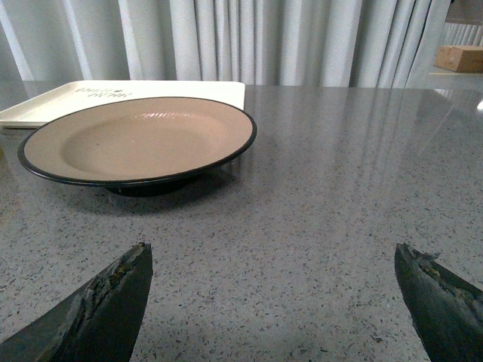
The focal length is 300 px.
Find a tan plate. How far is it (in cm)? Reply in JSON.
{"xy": [143, 140], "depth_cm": 35.1}
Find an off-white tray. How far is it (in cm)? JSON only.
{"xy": [113, 93], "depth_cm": 60.6}
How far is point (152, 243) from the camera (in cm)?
22.1
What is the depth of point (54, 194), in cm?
27.8
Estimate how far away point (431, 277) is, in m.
0.081
